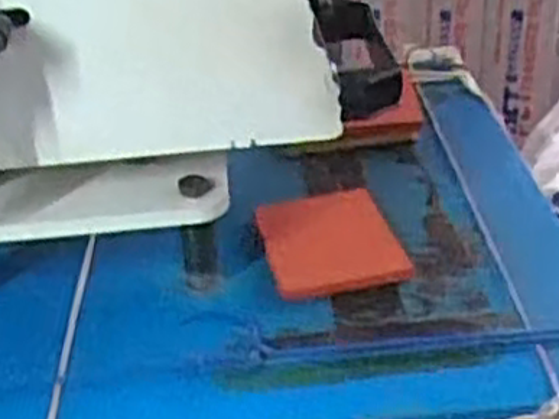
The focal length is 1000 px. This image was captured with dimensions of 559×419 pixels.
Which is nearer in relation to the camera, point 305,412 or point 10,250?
point 305,412

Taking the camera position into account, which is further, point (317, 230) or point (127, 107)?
point (317, 230)

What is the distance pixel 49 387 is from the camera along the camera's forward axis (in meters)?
0.53

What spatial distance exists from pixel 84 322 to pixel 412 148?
0.935 ft

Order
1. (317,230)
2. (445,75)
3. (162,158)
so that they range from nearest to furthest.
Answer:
(162,158) < (317,230) < (445,75)

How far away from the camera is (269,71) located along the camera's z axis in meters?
0.53

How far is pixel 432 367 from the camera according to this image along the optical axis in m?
0.53

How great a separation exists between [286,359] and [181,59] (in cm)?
16.9

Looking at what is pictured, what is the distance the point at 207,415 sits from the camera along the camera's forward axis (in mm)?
514

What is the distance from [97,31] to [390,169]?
26.3cm

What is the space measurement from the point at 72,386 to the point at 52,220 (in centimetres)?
9.1

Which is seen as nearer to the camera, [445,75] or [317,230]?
[317,230]

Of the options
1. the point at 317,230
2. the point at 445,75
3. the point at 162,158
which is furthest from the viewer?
the point at 445,75

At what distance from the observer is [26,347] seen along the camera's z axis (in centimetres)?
54.3

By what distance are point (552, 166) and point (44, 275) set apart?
126.0cm

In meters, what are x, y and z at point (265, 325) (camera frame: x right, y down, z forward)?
(-0.008, 0.065, 0.562)

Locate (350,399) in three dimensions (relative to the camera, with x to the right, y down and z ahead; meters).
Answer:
(0.036, 0.097, 0.515)

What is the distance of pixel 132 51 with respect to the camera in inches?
20.24

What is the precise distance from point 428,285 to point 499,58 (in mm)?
1783

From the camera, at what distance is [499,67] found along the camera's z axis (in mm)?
2306

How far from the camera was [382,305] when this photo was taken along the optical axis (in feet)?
1.89

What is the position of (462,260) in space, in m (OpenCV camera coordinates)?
(0.110, 0.031, 0.609)

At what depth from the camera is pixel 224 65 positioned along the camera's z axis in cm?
52.3
